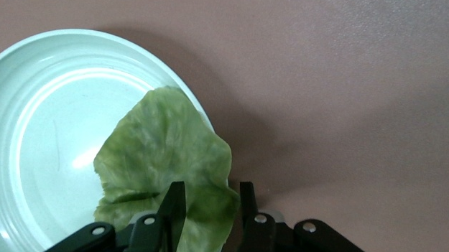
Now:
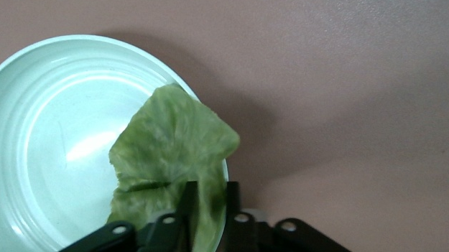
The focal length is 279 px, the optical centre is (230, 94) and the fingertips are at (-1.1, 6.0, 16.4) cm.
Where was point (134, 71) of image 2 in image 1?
[134, 70]
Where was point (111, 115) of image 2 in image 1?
[108, 117]
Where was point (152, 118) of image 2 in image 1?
[141, 123]
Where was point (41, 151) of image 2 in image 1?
[34, 151]
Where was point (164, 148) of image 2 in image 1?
[153, 156]
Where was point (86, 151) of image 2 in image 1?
[80, 153]
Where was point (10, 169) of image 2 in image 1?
[2, 168]
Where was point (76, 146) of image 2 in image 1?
[70, 148]
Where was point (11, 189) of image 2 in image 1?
[1, 190]
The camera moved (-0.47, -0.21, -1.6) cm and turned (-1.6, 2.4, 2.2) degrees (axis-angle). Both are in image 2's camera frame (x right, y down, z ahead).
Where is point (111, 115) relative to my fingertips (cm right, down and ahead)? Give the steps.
In image 1: (108, 117)
Lens distortion: small
Without the rotation = (108, 117) rotated by (1.6, -2.4, -2.2) degrees = (95, 115)
Disparity in x = 95 - 111 = -16 px
Pixels from centre = 95 - 230 = -135 px
Depth = (focal length * move right - pixels from centre * move ahead) / disparity = (279 * (-0.47) - (-135) * (-1.6)) / (-16) = (-131.13 - 216) / (-16) = -347.13 / (-16) = 21.7 cm
Right of the camera = (x - centre x) * depth / focal length = (111 - 230) * 21.7 / 279 = -9.3 cm
Down from the camera = (y - centre y) * depth / focal length = (115 - 94) * 21.7 / 279 = 1.6 cm
From the fingertips = (right, down, depth) - fingertips = (-9.3, 1.6, 21.7) - (-1.1, 6.0, 16.4) = (-8.2, -4.4, 5.3) cm
Would the fingertips close on that exact spot? no
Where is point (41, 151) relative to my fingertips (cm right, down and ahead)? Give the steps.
In image 1: (34, 151)
Lens distortion: small
Without the rotation = (34, 151) rotated by (1.6, -2.4, -2.2) degrees = (19, 152)
Disparity in x = 19 - 41 = -22 px
Pixels from centre = 19 - 230 = -211 px
Depth = (focal length * move right - pixels from centre * move ahead) / disparity = (279 * (-0.47) - (-211) * (-1.6)) / (-22) = (-131.13 - 337.6) / (-22) = -468.73 / (-22) = 21.3 cm
Right of the camera ~ -14.6 cm
Down from the camera ~ 4.4 cm
From the fingertips = (right, down, depth) - fingertips = (-14.6, 4.4, 21.3) - (-1.1, 6.0, 16.4) = (-13.5, -1.6, 4.9) cm
Would the fingertips close on that exact spot? no
